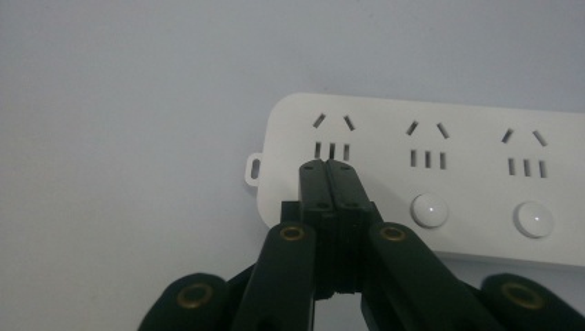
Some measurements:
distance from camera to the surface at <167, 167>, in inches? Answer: About 6.6 in from the camera.
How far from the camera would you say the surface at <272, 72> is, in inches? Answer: Looks like 7.2 in.
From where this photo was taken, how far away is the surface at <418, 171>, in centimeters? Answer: I'd estimate 12.9 cm.
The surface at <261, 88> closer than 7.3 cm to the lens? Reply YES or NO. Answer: NO.
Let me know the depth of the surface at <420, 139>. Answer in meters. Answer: Roughly 0.133 m from the viewpoint.
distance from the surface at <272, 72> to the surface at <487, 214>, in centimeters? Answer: approx 13.4 cm
